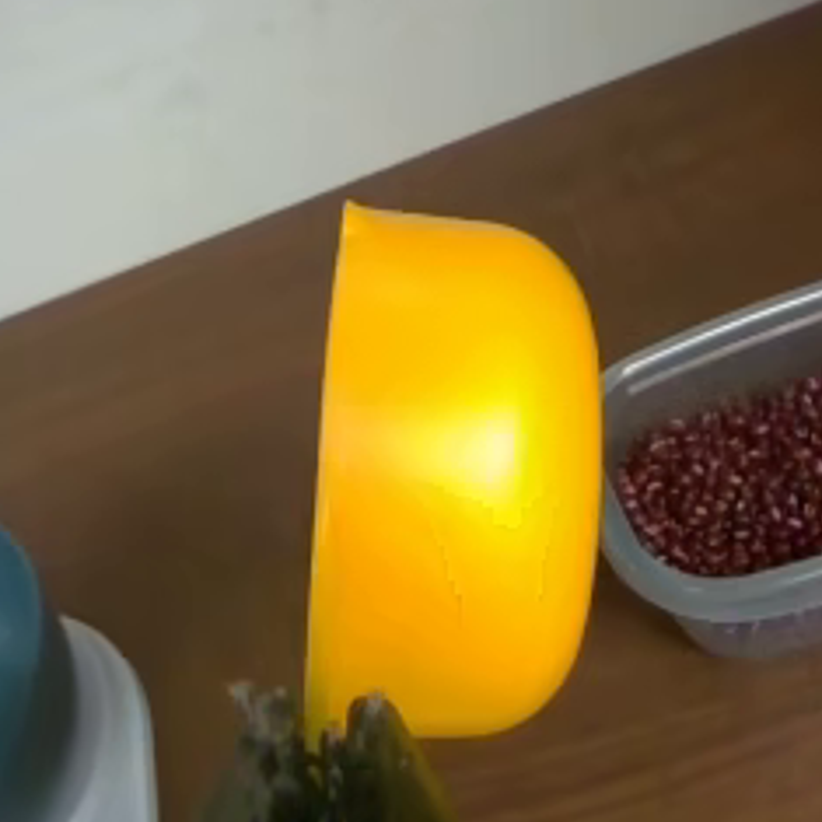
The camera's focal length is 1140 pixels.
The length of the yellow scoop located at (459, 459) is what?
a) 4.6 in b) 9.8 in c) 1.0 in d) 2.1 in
d
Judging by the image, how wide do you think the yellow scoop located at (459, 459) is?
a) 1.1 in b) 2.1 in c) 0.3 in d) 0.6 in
a
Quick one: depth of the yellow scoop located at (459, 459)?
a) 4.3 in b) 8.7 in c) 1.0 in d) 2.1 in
a
